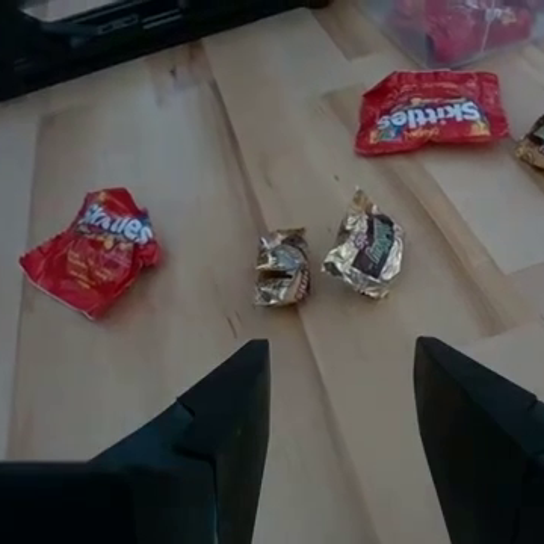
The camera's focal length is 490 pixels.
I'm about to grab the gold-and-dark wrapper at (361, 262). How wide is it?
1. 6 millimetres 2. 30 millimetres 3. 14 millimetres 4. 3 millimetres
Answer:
2. 30 millimetres
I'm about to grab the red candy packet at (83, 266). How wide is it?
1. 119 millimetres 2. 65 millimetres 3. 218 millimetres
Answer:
2. 65 millimetres
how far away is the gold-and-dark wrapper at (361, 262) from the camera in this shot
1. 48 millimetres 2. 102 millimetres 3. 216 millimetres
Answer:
3. 216 millimetres
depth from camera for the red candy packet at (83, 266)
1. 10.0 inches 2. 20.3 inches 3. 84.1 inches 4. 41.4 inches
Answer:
1. 10.0 inches
